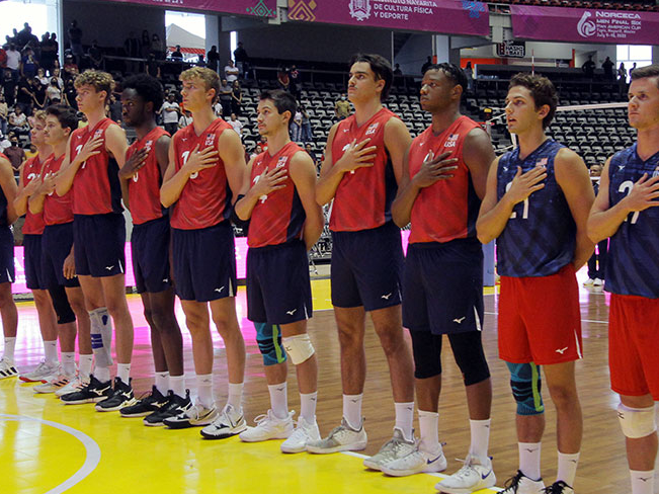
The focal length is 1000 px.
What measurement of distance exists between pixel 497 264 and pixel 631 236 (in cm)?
81

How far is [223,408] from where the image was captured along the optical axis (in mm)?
6920

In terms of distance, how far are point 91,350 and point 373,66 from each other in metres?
3.40

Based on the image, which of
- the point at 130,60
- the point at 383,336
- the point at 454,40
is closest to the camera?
the point at 383,336

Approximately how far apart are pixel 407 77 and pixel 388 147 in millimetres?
25063

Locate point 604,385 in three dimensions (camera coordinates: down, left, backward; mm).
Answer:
(1001, -1995, -7141)

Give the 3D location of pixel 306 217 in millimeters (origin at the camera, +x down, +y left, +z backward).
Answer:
(-167, 129, -5612)

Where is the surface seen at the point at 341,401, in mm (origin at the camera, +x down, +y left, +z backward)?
(1060, -84, -6846)

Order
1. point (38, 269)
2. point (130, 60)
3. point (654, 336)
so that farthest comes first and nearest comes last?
point (130, 60) > point (38, 269) > point (654, 336)

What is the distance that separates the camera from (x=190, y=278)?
19.6 feet

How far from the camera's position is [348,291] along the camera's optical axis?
5.27 m

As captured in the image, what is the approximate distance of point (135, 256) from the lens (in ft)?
21.2

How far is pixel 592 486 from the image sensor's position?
4592 millimetres

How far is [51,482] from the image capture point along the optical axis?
498cm

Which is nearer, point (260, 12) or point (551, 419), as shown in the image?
point (551, 419)

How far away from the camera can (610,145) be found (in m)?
28.0

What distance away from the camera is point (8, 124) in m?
18.7

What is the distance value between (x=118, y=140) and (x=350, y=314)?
7.94 feet

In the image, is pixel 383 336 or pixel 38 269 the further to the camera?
pixel 38 269

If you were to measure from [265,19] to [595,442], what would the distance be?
21.1 m

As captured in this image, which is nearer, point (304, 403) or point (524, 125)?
point (524, 125)

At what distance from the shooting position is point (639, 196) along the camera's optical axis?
3.58 m

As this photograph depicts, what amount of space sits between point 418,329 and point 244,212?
1328 mm
